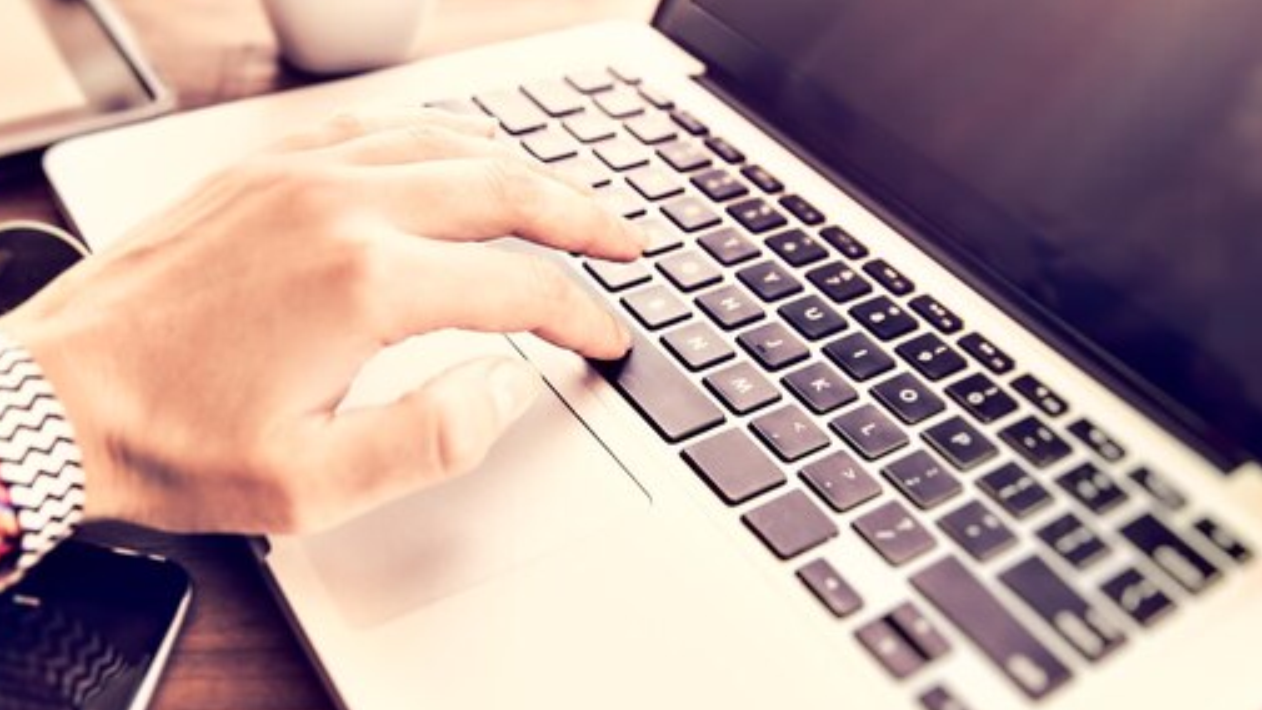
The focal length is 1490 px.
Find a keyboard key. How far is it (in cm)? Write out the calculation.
Position in the image: (990, 626)
Edges: (928, 566), (1055, 688)
Apparent span = sqrt((1055 - 928)^2 + (688 - 566)^2) = 176 px
Real span: about 3.8 cm
Distance from the camera = focal length * real span / apparent span = 1490 * 3.8 / 176 = 32.2 cm
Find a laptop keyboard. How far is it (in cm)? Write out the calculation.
Position in the image: (860, 416)
Edges: (493, 93), (1115, 648)
Apparent span = sqrt((1115 - 493)^2 + (648 - 93)^2) = 834 px
Real span: about 20.2 cm
Distance from the camera = focal length * real span / apparent span = 1490 * 20.2 / 834 = 36.1 cm
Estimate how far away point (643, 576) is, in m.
0.33
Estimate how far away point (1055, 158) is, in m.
0.39
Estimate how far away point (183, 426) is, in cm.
33.7
